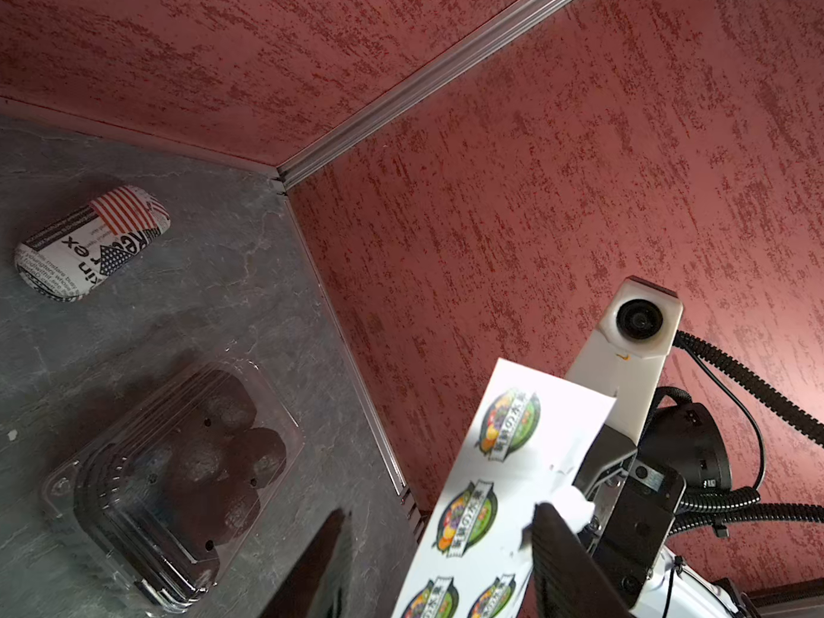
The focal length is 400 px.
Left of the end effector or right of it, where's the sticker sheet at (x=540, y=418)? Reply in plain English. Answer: I'd say right.
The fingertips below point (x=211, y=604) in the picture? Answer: No.
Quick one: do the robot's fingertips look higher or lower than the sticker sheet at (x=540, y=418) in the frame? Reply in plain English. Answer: In the frame, the robot's fingertips appear lower than the sticker sheet at (x=540, y=418).
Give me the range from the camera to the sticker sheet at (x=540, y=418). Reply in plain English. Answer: I'd say 11.3 centimetres.
